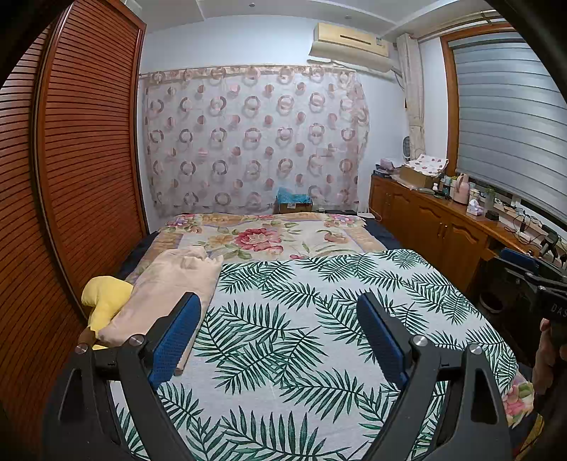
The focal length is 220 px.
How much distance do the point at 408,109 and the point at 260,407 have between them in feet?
7.979

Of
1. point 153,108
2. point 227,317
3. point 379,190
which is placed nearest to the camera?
point 227,317

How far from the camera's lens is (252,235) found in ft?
3.881

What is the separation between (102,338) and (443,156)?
230.9 cm

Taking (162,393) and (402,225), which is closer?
(162,393)

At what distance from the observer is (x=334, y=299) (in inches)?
14.63

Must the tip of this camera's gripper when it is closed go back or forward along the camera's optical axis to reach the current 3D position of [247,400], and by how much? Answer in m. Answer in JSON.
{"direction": "forward", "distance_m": 0.077}

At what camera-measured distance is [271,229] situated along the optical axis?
50.12 inches

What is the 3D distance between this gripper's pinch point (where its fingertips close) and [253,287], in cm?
28.1

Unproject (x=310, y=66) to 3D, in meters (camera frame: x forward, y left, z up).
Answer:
(1.572, -0.308, 1.615)

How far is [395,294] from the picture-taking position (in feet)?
1.223

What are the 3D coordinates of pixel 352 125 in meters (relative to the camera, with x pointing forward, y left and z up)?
(1.835, -0.716, 1.107)

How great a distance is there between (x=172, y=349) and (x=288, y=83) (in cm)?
214.6

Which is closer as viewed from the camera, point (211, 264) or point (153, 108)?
point (211, 264)

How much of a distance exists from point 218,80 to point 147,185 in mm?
1208

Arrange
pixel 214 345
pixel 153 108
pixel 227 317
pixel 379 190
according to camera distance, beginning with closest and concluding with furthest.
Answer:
pixel 214 345
pixel 227 317
pixel 153 108
pixel 379 190

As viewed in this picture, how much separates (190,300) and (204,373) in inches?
8.15

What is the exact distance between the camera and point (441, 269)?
1.228 m

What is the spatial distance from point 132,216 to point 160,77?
4.879ft

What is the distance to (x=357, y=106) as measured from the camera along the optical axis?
1.760 meters

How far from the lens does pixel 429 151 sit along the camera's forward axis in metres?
1.599

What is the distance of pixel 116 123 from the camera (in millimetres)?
719

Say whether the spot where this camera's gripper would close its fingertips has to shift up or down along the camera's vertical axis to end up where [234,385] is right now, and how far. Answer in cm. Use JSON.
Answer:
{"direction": "down", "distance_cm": 14.7}

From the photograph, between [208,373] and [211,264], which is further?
[211,264]

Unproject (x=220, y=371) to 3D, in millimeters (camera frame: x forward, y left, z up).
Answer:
(242, 74, -172)

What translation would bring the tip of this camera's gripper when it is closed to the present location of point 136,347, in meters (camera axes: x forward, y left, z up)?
(-0.069, 0.052, -0.005)

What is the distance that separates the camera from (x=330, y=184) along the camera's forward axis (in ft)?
6.745
